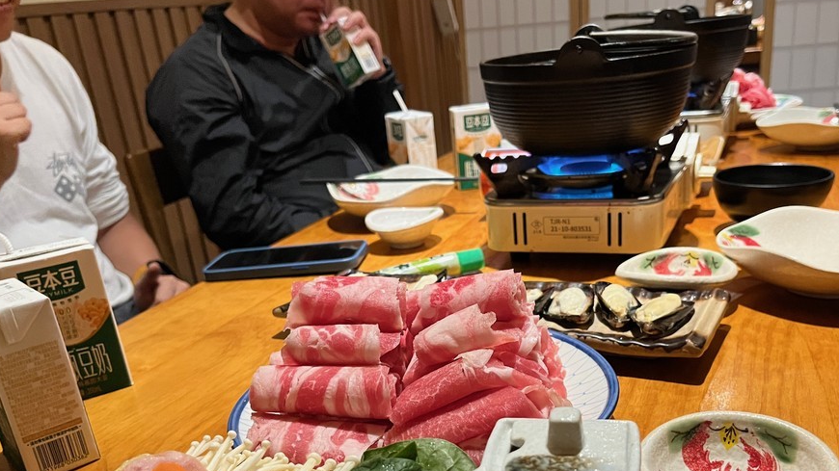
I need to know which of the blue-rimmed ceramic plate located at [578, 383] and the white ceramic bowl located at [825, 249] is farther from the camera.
The white ceramic bowl

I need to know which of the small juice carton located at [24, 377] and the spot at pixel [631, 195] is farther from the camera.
The spot at pixel [631, 195]

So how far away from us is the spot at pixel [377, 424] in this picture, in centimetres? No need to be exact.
Approx. 65 centimetres

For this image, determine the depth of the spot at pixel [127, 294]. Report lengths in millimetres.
Approx. 1158 millimetres

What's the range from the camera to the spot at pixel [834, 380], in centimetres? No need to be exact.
Approx. 70 centimetres

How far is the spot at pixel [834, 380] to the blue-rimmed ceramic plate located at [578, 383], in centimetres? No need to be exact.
Approx. 18 centimetres

